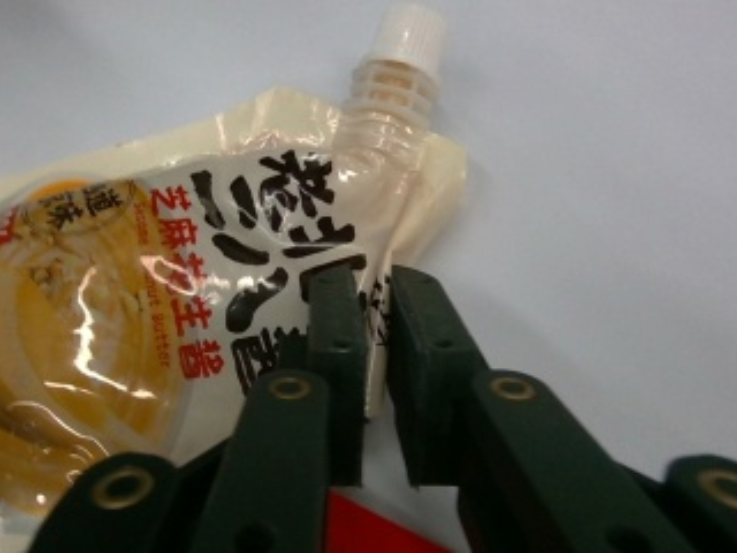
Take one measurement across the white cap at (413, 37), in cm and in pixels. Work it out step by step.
Real size ≈ 1.5 cm
Edge pixels: (382, 28), (443, 46)
Apparent size = √((443 - 382)² + (46 - 28)²) = 64 px
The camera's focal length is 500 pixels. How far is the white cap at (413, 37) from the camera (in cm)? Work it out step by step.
Distance = focal length × real size / apparent size = 500 × 1.5 / 64 = 11.7 cm
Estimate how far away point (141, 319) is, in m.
0.099
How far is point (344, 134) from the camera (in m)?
0.107
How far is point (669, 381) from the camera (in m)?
0.108
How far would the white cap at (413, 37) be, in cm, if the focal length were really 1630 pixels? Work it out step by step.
Distance = focal length × real size / apparent size = 1630 × 1.5 / 64 = 38.2 cm
